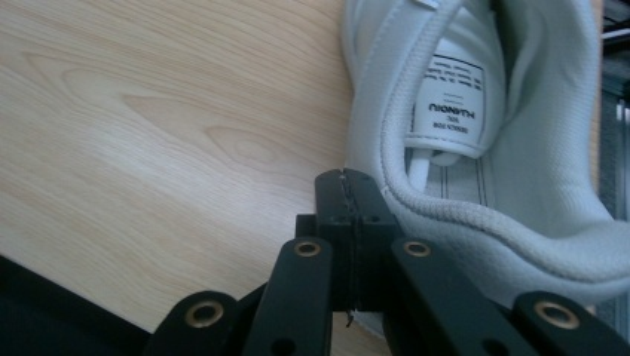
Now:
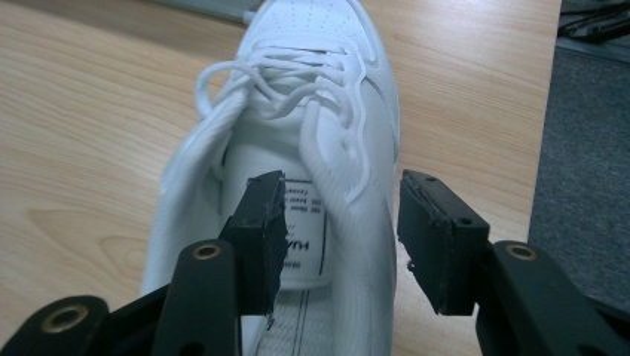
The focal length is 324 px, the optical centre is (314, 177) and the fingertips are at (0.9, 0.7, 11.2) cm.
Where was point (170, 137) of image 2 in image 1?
[266, 44]
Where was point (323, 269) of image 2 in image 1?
[481, 140]
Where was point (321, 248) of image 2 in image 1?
[482, 120]
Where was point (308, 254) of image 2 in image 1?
[473, 123]
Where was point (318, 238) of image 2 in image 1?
[480, 111]
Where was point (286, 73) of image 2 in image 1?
out of view
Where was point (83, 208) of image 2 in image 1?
[182, 98]
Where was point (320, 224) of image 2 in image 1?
[481, 99]
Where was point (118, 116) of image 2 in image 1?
[207, 19]
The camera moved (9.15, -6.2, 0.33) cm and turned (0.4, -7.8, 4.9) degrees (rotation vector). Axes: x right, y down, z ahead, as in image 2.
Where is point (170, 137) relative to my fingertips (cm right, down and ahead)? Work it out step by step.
Match in image 1: (266, 44)
Lens distortion: small
With the camera's turn undone = (266, 44) rotated by (-0.4, 7.8, -4.9) degrees = (300, 51)
Shift in x = 300 - 170 = 130 px
Pixels from centre = 300 - 314 = -14 px
Depth = (focal length * move right - pixels from centre * move ahead) / shift = (324 * 9.15 - (-14) * 0.33) / 130 = (2964.6 - (-4.62)) / 130 = 2969.22 / 130 = 22.8 cm
Right of the camera = (x - centre x) * depth / focal length = (170 - 314) * 22.8 / 324 = -10.1 cm
Down from the camera = (y - centre y) * depth / focal length = (137 - 177) * 22.8 / 324 = -2.8 cm
From the fingertips = (right, down, depth) - fingertips = (-10.1, -2.8, 22.8) - (0.9, 0.7, 11.2) = (-11.0, -3.5, 11.6) cm
Would the fingertips close on that exact spot? no
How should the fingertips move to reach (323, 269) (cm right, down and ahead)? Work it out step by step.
Match in image 1: (481, 140)
Lens distortion: small
With the camera's turn undone = (481, 140) rotated by (-0.4, 7.8, -4.9) degrees = (537, 122)
Shift in x = 537 - 323 = 214 px
Pixels from centre = 537 - 314 = 223 px
Depth = (focal length * move right - pixels from centre * move ahead) / shift = (324 * 9.15 - 223 * 0.33) / 214 = (2964.6 - 73.59) / 214 = 2891.01 / 214 = 13.5 cm
Right of the camera = (x - centre x) * depth / focal length = (323 - 314) * 13.5 / 324 = 0.4 cm
Down from the camera = (y - centre y) * depth / focal length = (269 - 177) * 13.5 / 324 = 3.8 cm
From the fingertips = (right, down, depth) - fingertips = (0.4, 3.8, 13.5) - (0.9, 0.7, 11.2) = (-0.5, 3.1, 2.3) cm
Would the fingertips close on that exact spot? no
